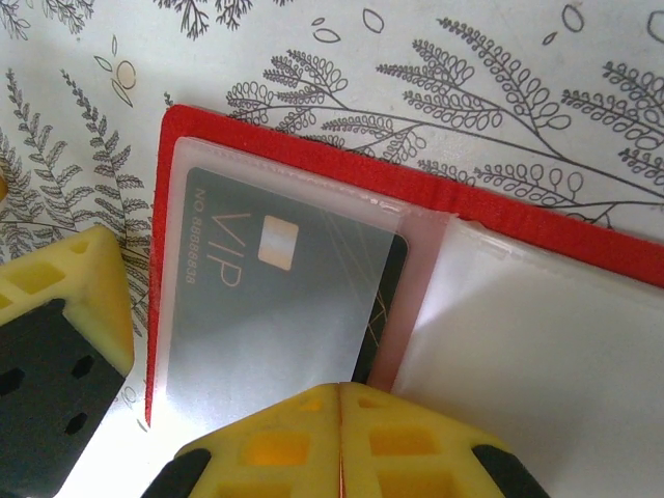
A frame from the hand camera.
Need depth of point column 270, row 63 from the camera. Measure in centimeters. About 9.0 centimeters.
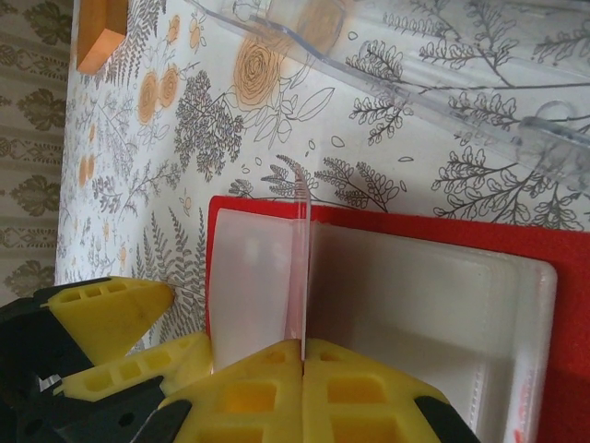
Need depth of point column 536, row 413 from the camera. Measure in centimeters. About 7.4 centimeters.
